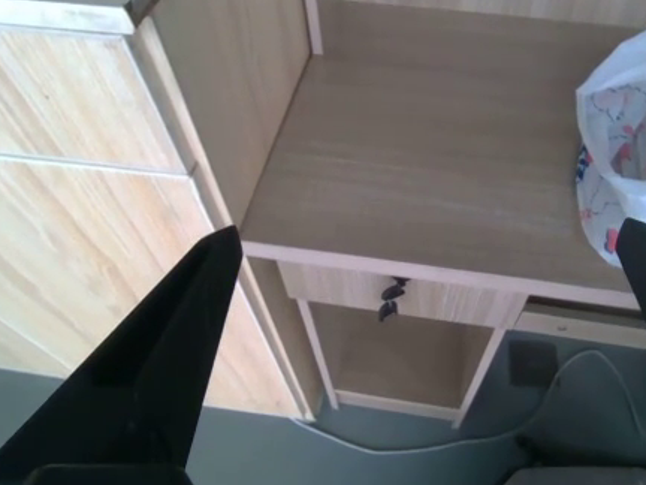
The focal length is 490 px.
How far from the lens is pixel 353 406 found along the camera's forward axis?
3.723 ft

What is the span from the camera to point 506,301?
549mm

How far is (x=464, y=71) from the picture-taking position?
0.68m

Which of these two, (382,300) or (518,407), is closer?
(382,300)

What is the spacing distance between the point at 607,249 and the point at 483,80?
31.5 centimetres

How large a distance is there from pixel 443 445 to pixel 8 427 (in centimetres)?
101.6

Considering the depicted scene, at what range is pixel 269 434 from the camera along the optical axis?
1124mm

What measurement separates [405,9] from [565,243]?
0.47m

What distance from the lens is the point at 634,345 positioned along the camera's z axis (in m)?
0.57

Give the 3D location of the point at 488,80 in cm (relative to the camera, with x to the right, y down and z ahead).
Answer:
(22.6, -22.0, 66.4)

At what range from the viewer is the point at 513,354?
115.4 cm

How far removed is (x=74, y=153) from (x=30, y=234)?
193 mm

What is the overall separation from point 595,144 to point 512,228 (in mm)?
124

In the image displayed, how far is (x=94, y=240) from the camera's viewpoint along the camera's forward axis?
0.58m

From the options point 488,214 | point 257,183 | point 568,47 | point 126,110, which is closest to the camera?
point 126,110

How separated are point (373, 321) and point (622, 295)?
0.68m

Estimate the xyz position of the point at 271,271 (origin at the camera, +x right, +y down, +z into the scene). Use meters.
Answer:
(-0.063, 0.039, 0.648)

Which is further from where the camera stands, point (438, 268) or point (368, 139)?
point (368, 139)

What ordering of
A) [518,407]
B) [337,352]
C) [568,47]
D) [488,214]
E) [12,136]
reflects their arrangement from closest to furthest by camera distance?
[12,136], [488,214], [568,47], [337,352], [518,407]

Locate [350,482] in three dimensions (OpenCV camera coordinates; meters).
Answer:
(0.061, 0.513, 1.044)

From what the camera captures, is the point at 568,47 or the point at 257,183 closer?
the point at 257,183

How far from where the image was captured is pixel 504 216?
52.7 cm

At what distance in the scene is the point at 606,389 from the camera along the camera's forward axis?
107.8cm
